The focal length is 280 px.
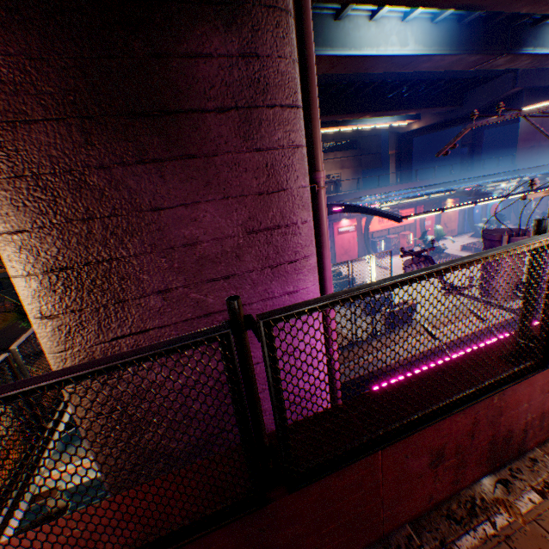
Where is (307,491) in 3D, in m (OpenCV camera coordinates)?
(0.22, 1.43, 1.81)

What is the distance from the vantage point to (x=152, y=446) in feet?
10.5

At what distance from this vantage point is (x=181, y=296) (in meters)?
2.87

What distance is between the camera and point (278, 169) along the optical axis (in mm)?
2881

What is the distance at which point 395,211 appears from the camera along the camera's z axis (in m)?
29.3

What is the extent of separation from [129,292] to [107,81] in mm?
1805

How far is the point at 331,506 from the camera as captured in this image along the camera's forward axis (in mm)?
1933

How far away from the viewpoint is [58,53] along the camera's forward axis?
2.11m

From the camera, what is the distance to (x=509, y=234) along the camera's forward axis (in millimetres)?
6078

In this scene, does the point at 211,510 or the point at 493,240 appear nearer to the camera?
the point at 211,510

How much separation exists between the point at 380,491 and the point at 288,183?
112 inches

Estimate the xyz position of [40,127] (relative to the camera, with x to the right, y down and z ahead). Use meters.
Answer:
(-1.85, -1.16, 2.18)

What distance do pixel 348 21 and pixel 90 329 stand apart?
50.8 ft

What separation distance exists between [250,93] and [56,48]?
1.53m

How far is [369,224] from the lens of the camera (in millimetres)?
26779

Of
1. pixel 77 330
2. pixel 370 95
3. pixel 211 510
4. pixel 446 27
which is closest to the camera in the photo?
pixel 211 510

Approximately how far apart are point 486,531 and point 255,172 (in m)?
3.69

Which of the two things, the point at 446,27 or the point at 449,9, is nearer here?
the point at 449,9

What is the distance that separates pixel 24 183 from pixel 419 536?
4.29m

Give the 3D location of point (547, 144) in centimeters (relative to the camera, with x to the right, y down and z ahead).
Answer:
(3034, -1449, 3057)

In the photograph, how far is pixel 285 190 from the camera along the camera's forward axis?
2.96m

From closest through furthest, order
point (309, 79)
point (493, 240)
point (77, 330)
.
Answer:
1. point (77, 330)
2. point (309, 79)
3. point (493, 240)
